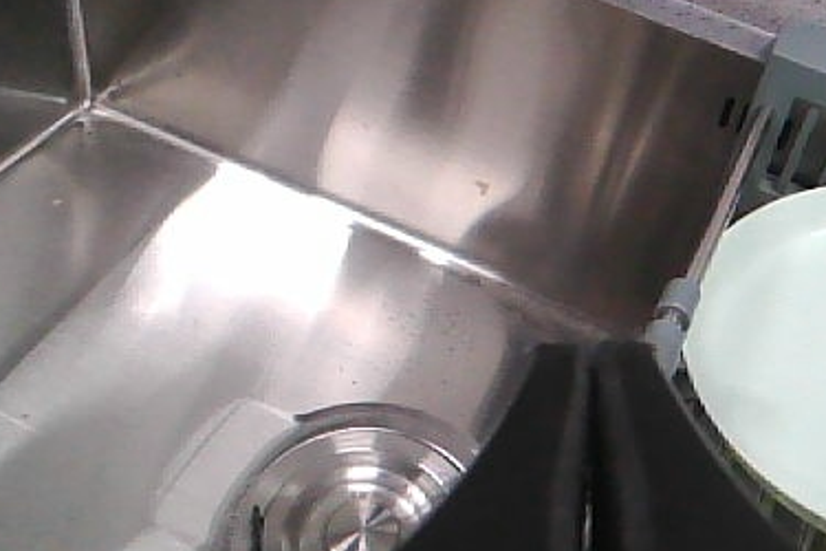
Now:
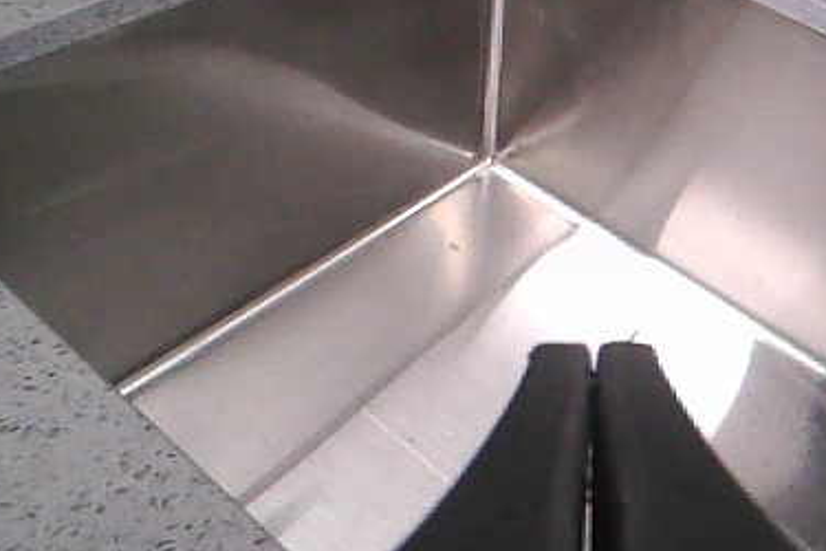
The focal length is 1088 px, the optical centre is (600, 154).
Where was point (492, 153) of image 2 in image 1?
[89, 95]
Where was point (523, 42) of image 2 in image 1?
out of view
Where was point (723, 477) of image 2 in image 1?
on the gripper
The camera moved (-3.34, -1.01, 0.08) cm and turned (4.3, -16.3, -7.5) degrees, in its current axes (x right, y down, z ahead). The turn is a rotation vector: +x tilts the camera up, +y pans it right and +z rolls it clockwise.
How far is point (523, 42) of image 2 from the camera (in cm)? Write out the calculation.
Match in image 1: out of view, so can't triangulate
Estimated depth: about 63.5 cm
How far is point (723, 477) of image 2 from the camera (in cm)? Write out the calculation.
Match in image 1: it moves with the camera, so can't triangulate
Estimated depth: about 8.8 cm
